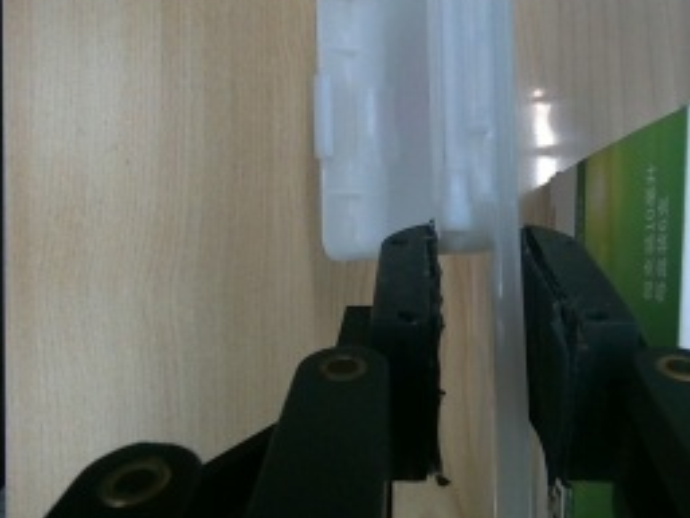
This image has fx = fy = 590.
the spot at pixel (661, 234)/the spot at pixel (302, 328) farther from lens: The spot at pixel (302, 328).
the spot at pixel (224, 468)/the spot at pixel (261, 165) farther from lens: The spot at pixel (261, 165).
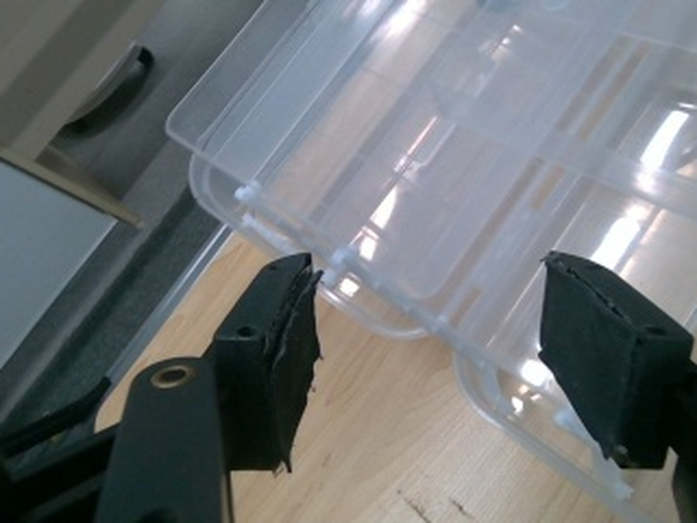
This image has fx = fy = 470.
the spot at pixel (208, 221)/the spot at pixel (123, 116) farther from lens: The spot at pixel (123, 116).
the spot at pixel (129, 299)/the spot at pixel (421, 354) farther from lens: The spot at pixel (129, 299).
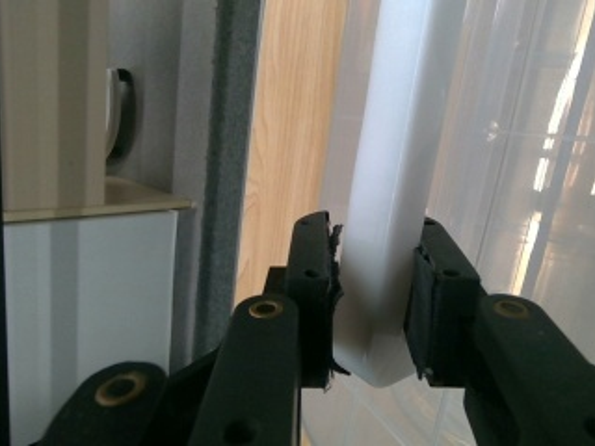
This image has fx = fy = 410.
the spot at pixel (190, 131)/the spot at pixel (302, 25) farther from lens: The spot at pixel (190, 131).
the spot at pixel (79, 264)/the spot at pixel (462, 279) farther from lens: The spot at pixel (79, 264).
